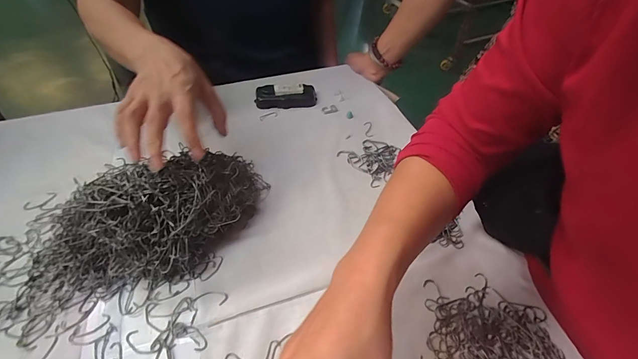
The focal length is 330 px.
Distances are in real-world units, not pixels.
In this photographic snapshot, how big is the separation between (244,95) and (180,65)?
26.8cm

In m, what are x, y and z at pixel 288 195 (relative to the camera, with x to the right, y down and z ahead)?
(-0.043, 0.022, 0.462)

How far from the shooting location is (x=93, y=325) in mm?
334

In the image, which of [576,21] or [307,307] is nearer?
[576,21]

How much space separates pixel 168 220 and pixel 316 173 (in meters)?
0.217

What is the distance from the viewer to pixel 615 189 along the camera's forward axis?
0.618ft

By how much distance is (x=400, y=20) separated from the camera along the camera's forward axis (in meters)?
0.614

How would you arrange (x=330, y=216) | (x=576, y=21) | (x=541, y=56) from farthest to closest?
1. (x=330, y=216)
2. (x=541, y=56)
3. (x=576, y=21)

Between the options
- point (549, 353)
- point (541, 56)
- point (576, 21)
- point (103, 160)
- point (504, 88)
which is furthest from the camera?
point (103, 160)

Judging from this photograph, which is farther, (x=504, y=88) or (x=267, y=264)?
(x=267, y=264)

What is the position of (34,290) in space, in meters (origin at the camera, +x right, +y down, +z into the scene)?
(-0.303, 0.119, 0.356)

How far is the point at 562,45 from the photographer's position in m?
0.202

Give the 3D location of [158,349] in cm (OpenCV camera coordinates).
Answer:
(-15.3, 16.2, 31.9)

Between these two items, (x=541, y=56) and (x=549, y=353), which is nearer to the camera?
(x=541, y=56)

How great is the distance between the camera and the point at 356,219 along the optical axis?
42.8 cm

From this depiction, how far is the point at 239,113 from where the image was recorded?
1.980 ft

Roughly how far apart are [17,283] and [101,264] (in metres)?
0.099

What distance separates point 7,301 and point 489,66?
517mm

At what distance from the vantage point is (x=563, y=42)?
0.660ft

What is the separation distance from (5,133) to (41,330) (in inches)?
14.83

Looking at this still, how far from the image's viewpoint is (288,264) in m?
0.386

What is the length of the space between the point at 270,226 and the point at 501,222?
0.274 metres

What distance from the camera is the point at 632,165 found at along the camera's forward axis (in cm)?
17.5
